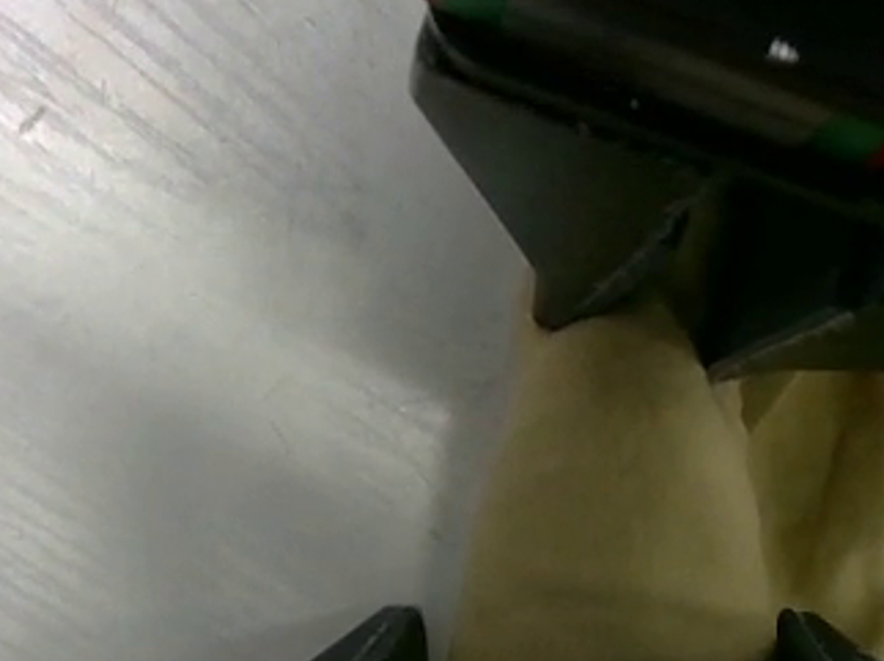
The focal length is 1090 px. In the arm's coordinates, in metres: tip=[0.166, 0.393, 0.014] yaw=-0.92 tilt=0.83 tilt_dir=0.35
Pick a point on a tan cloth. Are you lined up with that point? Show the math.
Tan cloth: pixel (665, 511)
Going straight down, the gripper lands at: (574, 604)
Offset right in the image ≈ 0.004 m
Offset up in the image ≈ 0.016 m
Image right, in the arm's axes = (cos(yaw), sin(yaw)) = (cos(-0.92), sin(-0.92)) = (0.606, -0.796)
Image up, in the arm's axes = (-sin(yaw), cos(yaw)) = (0.796, 0.606)
Move = offset right × image right + offset up × image up = 0.004 × (0.606, -0.796) + 0.016 × (0.796, 0.606) = (0.015, 0.007) m
Goal = tip + move = (0.166, 0.393) + (0.015, 0.007) = (0.181, 0.400) m
Length of the move = √(0.015² + 0.007²) = 0.017 m
Lined up (within 0.02 m)? 0.017 < 0.02, so yes
